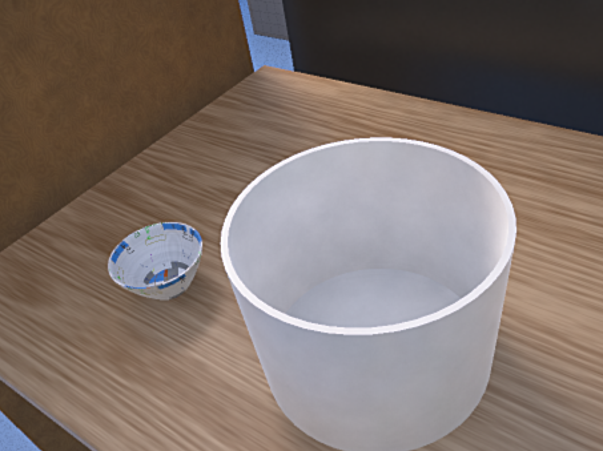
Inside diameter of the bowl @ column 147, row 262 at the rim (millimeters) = 94
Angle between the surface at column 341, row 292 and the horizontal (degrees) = 0
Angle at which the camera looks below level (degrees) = 40
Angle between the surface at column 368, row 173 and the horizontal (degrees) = 89
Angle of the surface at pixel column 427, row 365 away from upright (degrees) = 1
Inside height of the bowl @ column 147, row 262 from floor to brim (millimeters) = 44
